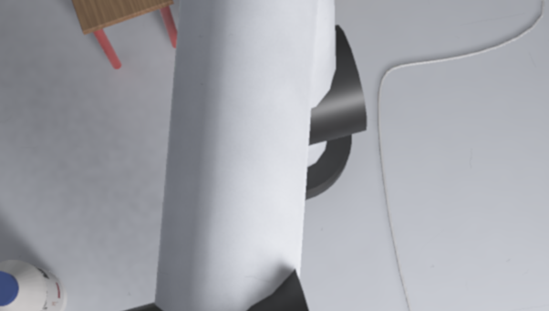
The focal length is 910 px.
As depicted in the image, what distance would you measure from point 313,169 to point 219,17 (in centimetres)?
47.8

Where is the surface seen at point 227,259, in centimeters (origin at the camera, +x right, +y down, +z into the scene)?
(-2.2, 5.0, 43.2)

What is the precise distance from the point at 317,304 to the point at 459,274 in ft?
0.486

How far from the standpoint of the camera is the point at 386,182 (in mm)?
944

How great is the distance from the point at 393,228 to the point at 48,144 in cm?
37.1

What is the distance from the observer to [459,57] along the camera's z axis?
97.3cm

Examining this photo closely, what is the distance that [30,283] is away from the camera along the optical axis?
0.819 meters

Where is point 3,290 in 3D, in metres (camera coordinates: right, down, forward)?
(-0.235, 0.117, 0.789)

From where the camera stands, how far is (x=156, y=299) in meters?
0.457

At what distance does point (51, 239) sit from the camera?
3.069ft

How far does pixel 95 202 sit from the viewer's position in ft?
3.096

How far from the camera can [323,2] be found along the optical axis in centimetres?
62.1

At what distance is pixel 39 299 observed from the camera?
82.6 centimetres

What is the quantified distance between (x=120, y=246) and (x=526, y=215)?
0.421 meters
